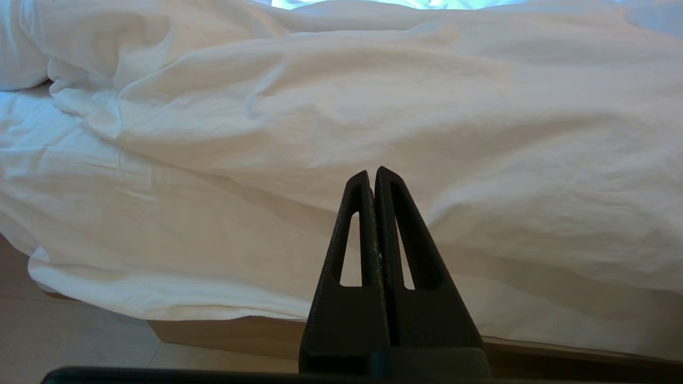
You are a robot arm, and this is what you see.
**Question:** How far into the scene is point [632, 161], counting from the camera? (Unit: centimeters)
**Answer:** 27.2

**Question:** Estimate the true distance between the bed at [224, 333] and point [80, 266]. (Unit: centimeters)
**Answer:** 27.4

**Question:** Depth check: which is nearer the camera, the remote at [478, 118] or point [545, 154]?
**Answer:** not in view

